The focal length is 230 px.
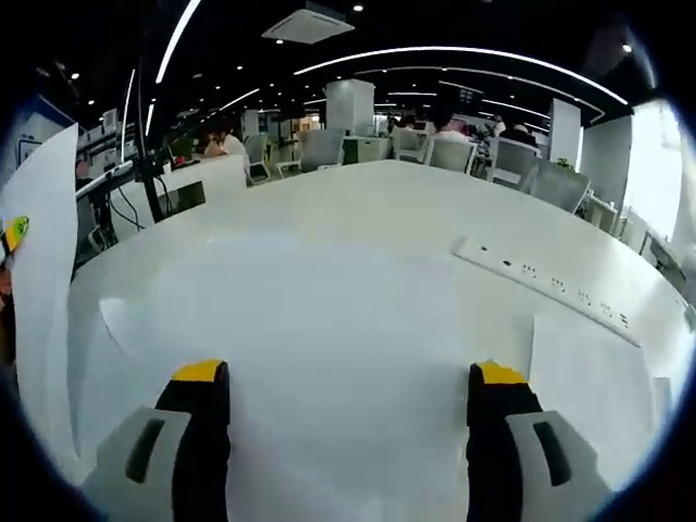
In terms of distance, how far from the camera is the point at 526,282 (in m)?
0.183

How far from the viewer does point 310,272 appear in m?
0.202

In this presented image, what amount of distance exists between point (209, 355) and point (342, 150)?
2.089m

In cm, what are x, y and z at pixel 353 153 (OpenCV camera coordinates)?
(8.8, -176.7, 337.4)

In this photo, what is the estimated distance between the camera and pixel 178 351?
0.392ft

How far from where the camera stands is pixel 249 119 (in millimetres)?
4739

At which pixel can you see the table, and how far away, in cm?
(381, 207), 35.1 cm

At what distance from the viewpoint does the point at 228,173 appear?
1.578 meters

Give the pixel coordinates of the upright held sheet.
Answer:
(44,283)

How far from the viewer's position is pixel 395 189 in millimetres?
446

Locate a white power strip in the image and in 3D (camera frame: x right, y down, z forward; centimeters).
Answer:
[544,285], at (20.7, 2.3, 17.6)

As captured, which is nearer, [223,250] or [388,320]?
[388,320]

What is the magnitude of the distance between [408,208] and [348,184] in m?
0.183

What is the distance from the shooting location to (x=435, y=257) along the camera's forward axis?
0.223m

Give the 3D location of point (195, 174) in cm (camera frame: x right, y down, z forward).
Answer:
(-116.7, -68.4, 136.3)

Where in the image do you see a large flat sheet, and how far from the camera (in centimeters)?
[305,315], 15.7 centimeters

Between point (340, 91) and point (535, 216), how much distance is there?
6933mm

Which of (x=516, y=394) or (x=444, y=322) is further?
(x=444, y=322)

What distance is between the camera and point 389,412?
97mm

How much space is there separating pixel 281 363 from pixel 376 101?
7.519 m

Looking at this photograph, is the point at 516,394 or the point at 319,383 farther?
the point at 319,383
